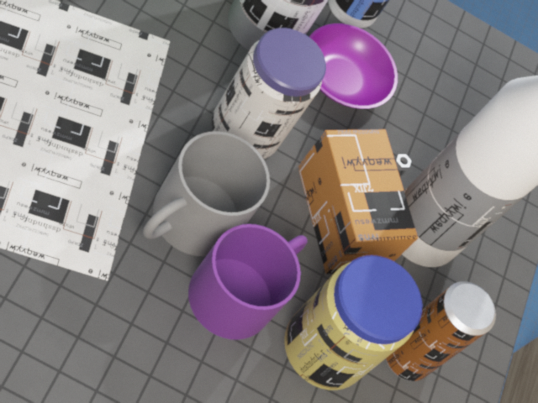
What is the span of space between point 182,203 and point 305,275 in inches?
6.75

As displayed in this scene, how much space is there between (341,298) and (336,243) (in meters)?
0.14

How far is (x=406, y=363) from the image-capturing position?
1.11 metres

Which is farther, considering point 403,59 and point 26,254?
point 403,59

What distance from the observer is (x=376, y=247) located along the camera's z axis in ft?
3.69

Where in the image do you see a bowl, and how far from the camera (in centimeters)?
[355,66], 130.3 centimeters

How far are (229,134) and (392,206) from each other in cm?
18.0

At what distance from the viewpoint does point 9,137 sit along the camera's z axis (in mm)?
1107

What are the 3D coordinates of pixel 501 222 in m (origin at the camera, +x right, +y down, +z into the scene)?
(0.260, 0.023, 1.277)

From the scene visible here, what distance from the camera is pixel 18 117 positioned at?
1121mm

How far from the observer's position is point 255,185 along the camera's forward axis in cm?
110.7

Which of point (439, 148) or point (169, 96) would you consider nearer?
point (169, 96)

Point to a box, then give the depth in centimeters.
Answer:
(356, 197), 112.3 centimeters

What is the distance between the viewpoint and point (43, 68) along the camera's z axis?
45.58 inches

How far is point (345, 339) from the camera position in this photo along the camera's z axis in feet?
3.31

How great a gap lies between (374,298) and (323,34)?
0.39 metres

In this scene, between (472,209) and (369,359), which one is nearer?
(369,359)

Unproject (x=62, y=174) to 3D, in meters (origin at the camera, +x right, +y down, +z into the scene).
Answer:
(-0.200, -0.027, 1.109)

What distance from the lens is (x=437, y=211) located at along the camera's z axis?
113.5 cm
